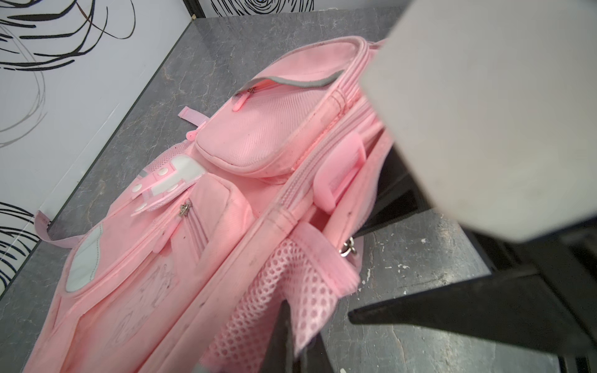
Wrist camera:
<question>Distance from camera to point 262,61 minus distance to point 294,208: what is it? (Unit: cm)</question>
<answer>Point 262,61 is farther by 36.5 centimeters.</answer>
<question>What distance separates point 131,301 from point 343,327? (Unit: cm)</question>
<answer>Looks like 20.7 centimeters.</answer>
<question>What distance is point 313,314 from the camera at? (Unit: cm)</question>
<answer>Estimated at 7.0 centimeters.</answer>
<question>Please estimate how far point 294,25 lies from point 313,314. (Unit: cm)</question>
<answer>Approximately 58.6 centimeters.</answer>
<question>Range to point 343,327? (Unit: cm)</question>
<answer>I'd say 23.3 centimeters.</answer>
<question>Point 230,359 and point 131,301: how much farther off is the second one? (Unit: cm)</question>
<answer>Point 131,301 is 8.7 centimeters farther back.</answer>
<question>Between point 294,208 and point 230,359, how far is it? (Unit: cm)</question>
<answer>Roughly 6.3 centimeters in a straight line.</answer>
